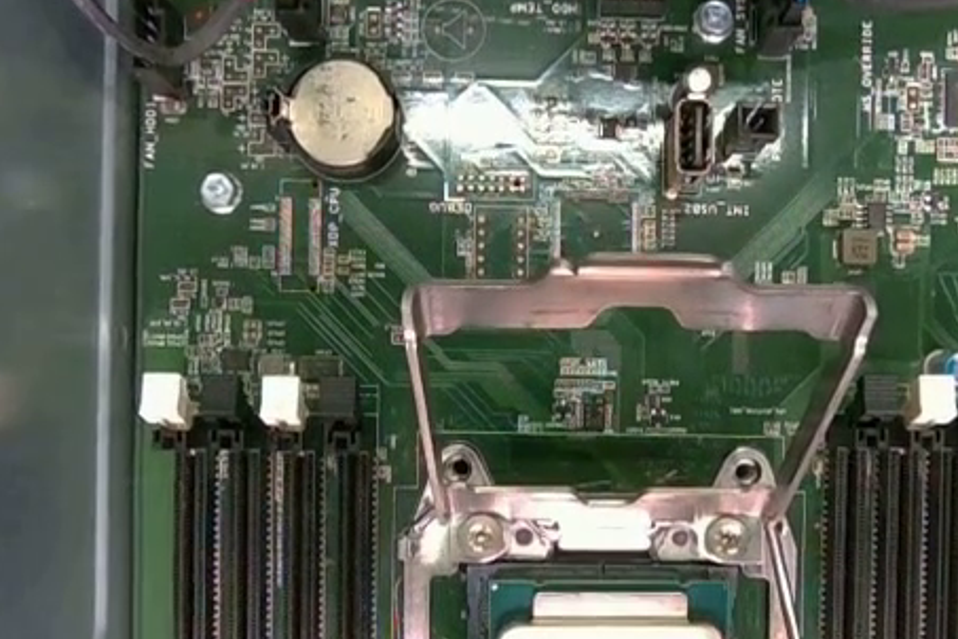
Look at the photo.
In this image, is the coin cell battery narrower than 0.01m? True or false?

false

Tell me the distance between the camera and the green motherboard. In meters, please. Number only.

0.162

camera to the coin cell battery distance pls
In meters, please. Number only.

0.155

